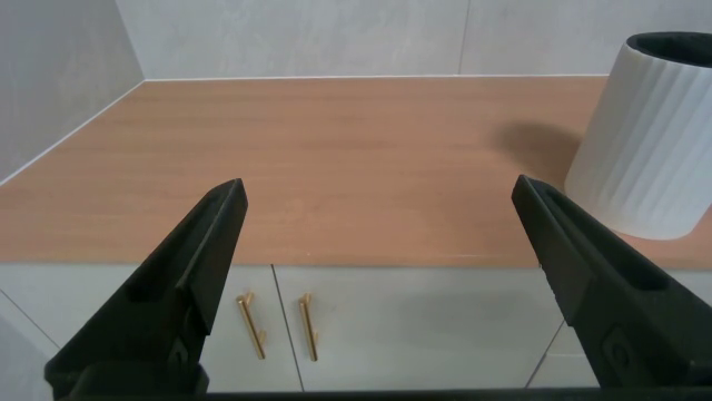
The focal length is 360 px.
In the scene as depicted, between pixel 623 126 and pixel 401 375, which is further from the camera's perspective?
pixel 401 375

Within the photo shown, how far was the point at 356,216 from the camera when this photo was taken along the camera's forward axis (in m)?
0.481

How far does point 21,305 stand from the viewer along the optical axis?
0.525 meters

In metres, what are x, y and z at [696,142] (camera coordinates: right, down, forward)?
(0.338, -0.061, 0.352)

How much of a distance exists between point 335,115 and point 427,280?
0.408 m

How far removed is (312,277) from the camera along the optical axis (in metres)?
0.445

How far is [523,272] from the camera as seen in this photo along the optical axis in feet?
1.420

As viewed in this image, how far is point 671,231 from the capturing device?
418 millimetres

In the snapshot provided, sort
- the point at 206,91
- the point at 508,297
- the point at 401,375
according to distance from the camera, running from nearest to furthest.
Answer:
the point at 508,297 → the point at 401,375 → the point at 206,91

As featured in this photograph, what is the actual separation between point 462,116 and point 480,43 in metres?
0.254

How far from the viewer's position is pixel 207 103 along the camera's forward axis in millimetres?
792

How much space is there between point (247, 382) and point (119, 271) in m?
0.369

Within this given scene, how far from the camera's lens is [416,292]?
46.5cm

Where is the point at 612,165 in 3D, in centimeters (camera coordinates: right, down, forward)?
(29.6, -4.4, 41.1)

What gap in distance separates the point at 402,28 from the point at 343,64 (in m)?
0.158

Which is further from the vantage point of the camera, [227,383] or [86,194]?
[227,383]

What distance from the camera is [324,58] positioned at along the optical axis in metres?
0.869
